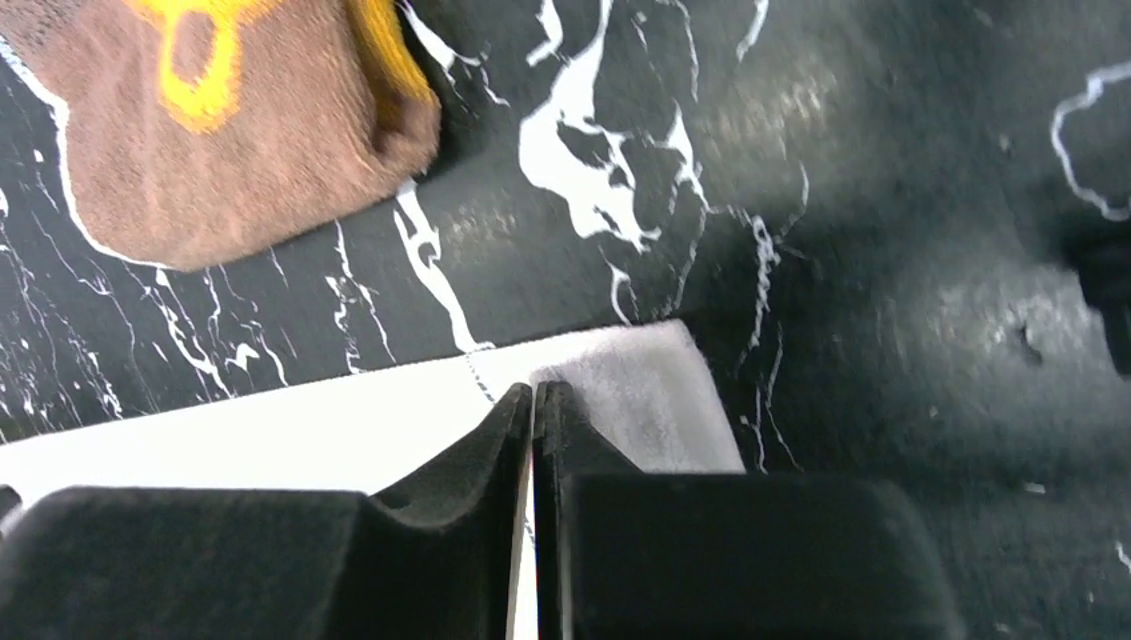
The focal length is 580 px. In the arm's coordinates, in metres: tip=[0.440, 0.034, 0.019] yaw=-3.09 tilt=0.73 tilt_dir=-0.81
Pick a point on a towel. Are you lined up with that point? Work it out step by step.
Towel: at (248, 120)
Going straight down, the gripper lands at: (545, 383)
Offset right in the image ≈ -0.064 m
Offset up in the image ≈ 0.065 m
Image right, in the arm's axes = (cos(yaw), sin(yaw)) = (cos(-3.09), sin(-3.09)) = (-0.999, -0.052)
Image up, in the arm's axes = (-sin(yaw), cos(yaw)) = (0.052, -0.999)
Move = offset right * image right + offset up * image up = -0.064 * (-0.999, -0.052) + 0.065 * (0.052, -0.999) = (0.067, -0.062) m
Target = tip + move = (0.440, 0.034) + (0.067, -0.062) = (0.507, -0.028) m
Length of the move = sqrt(0.067^2 + (-0.062)^2) = 0.091 m
Lined up (within 0.02 m)? 0.091 >= 0.02, so no
